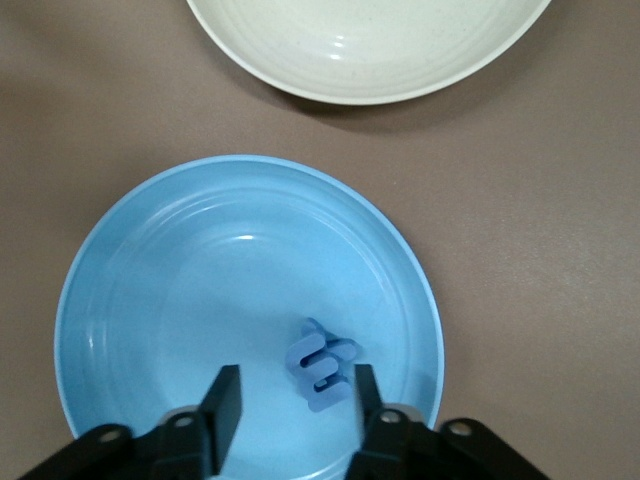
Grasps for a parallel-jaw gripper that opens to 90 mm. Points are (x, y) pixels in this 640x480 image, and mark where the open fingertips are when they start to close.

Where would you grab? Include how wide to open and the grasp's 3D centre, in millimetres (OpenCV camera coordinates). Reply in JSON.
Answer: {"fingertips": [[275, 334], [374, 384]], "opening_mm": 62, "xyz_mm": [1, 66, 216]}

